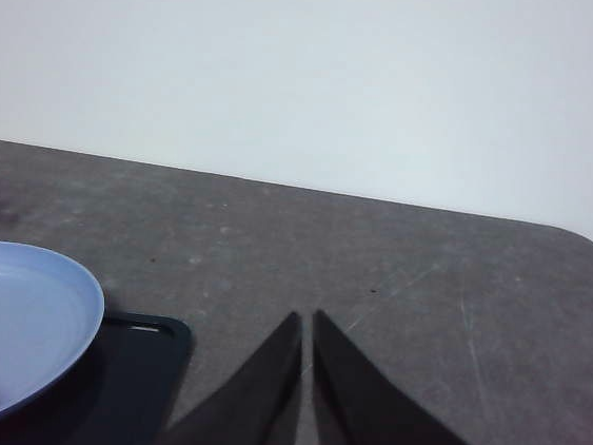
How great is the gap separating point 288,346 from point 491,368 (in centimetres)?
35.8

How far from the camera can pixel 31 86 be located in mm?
682

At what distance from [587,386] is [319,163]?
44.7 cm

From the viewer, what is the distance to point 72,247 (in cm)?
47.6

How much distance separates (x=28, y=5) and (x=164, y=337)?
0.527 metres

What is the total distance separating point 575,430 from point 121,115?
654 millimetres

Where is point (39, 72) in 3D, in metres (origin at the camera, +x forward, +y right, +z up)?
(0.673, -0.361, 0.212)

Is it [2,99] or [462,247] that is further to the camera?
[2,99]

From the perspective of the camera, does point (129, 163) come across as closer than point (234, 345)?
No

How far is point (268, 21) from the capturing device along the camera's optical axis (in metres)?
0.634

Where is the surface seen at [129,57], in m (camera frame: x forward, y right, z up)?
(0.661, -0.232, 0.229)

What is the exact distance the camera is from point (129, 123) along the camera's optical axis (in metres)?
0.701

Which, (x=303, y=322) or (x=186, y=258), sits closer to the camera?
(x=303, y=322)

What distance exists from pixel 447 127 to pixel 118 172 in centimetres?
47.5

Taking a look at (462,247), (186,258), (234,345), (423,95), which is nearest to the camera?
(234,345)

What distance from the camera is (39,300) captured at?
15.17 inches

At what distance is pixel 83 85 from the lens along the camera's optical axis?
67.9 cm

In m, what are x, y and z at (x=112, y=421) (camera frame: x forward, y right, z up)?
(0.294, -0.111, -0.120)

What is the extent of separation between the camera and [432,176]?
0.720 metres

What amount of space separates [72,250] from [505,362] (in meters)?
0.414

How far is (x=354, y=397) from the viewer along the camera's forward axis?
0.079 m

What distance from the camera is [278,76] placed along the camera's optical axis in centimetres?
66.6

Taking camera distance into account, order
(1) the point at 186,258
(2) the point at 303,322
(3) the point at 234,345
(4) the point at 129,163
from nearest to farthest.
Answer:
(3) the point at 234,345 → (2) the point at 303,322 → (1) the point at 186,258 → (4) the point at 129,163
